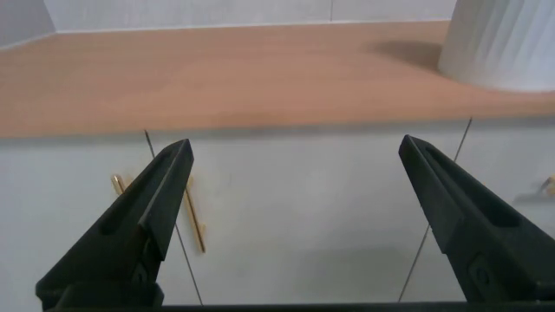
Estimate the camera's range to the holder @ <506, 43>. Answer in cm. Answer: Roughly 32.1 cm.
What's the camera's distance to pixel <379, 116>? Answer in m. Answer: It's 0.307 m away.
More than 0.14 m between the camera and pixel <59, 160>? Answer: yep
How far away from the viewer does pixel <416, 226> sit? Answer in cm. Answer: I'd say 45.2 cm.
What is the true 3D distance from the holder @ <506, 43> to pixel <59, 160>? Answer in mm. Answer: The distance is about 529 mm.
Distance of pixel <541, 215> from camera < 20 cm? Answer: nope
